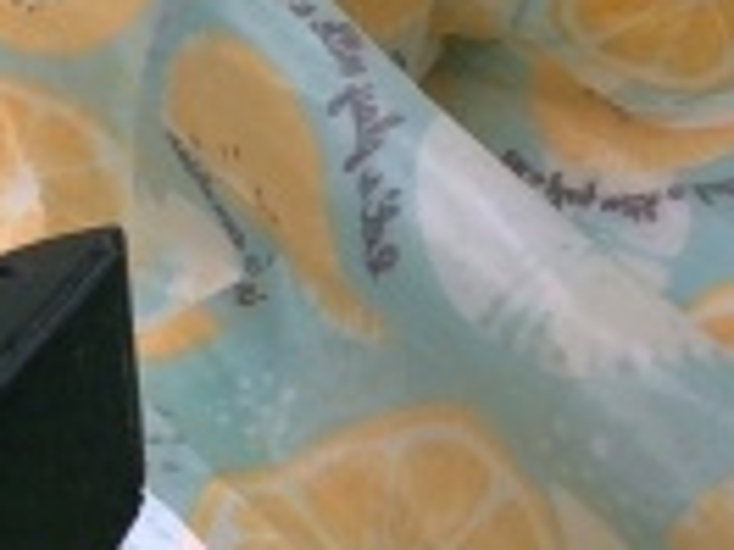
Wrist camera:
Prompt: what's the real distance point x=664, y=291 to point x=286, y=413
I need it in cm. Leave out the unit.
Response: 7.1

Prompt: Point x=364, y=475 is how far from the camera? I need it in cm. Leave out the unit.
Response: 15.6

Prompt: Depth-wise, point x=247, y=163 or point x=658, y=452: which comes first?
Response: point x=658, y=452

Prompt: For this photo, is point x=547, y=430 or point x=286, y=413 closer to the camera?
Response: point x=547, y=430

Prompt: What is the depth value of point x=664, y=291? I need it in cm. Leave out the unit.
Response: 20.0

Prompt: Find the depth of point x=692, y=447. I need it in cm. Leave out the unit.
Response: 11.5

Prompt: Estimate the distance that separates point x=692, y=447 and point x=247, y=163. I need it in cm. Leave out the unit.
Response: 6.9

